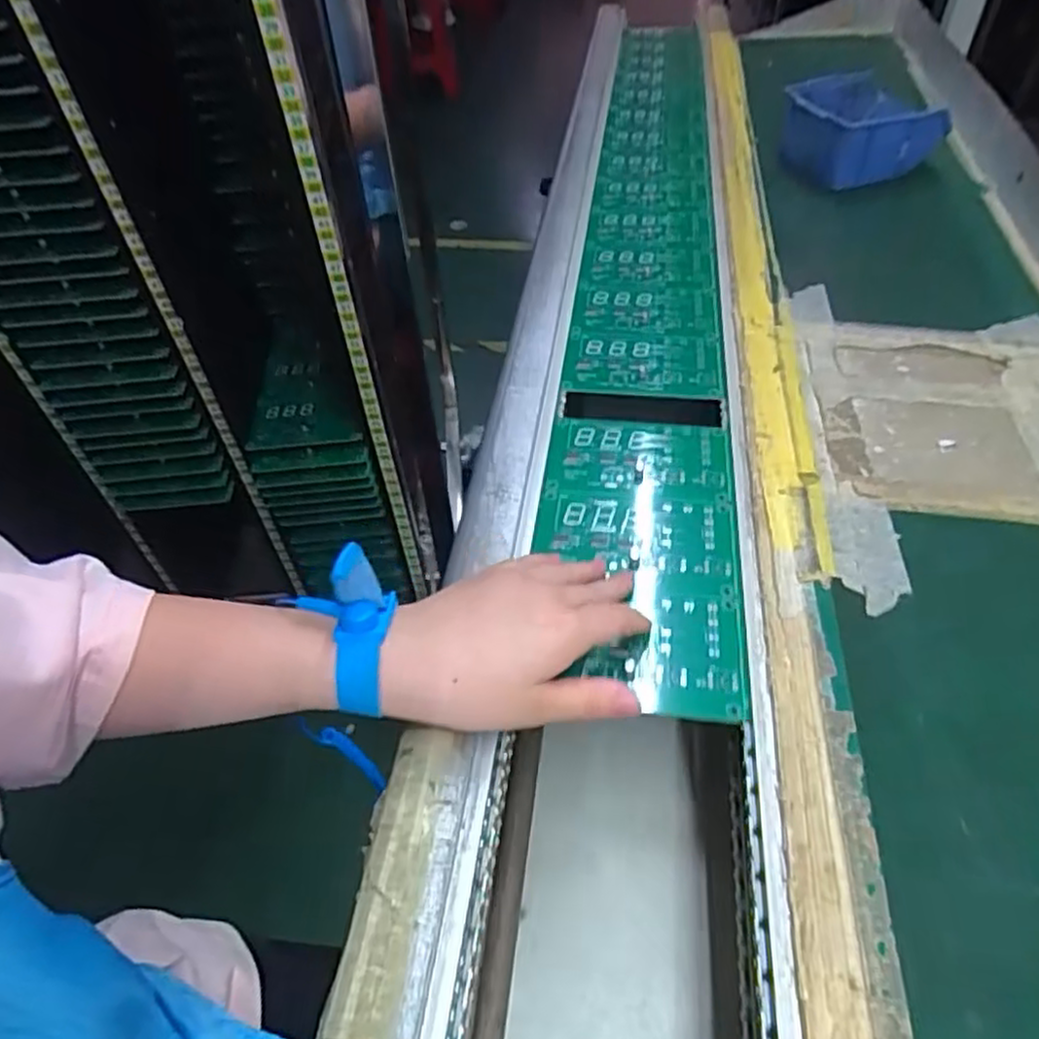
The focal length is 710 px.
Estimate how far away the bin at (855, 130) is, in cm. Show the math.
Opposite edges: (782, 128), (950, 128)
True size ≈ 18.5 cm
Apparent size = 950 − 782 = 168 px
Depth = focal length × true size ÷ apparent size = 710 × 18.5 ÷ 168 = 78.2 cm
